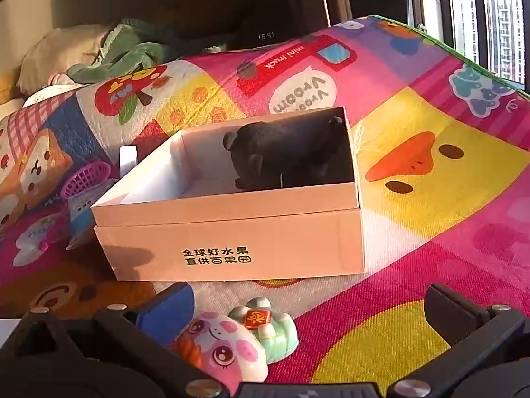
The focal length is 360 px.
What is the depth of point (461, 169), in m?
0.354
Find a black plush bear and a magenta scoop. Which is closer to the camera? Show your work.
Black plush bear: pixel (283, 155), depth ≈ 32.2 cm
Magenta scoop: pixel (87, 176), depth ≈ 43.1 cm
Compare the depths: 32.2 < 43.1
Closer to the camera: black plush bear
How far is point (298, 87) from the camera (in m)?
0.443
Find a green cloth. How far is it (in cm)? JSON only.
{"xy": [131, 46], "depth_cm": 89.6}
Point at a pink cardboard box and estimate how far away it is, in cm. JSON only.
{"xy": [232, 246], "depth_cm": 23.2}
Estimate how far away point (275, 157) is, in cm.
31.9
